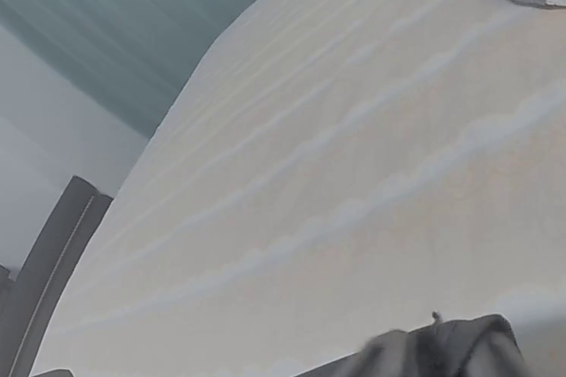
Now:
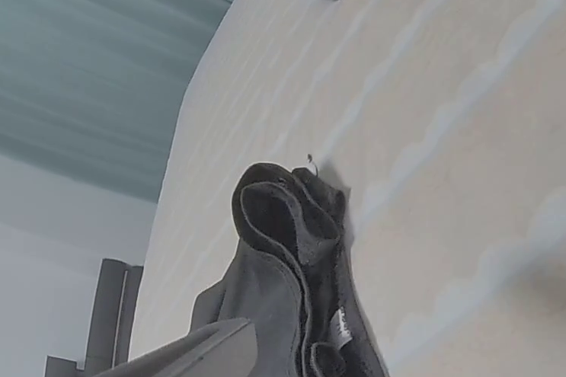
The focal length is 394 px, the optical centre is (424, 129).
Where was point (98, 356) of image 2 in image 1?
[35, 273]
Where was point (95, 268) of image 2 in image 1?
[63, 182]
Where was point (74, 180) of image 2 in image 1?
[74, 86]
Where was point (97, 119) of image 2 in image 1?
[118, 34]
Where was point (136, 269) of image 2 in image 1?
[103, 200]
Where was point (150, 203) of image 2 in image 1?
[140, 144]
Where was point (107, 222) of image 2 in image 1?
[91, 141]
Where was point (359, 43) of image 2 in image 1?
out of view
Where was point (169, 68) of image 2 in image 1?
[209, 9]
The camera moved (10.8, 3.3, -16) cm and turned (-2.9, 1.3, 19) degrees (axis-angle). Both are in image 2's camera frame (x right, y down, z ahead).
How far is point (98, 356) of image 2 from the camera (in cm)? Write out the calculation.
Same point in image 1: (35, 273)
Lens distortion: too large to triangulate
Depth: about 154.1 cm
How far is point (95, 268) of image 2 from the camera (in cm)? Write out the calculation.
Same point in image 1: (63, 182)
Lens distortion: too large to triangulate
Depth: about 190.7 cm
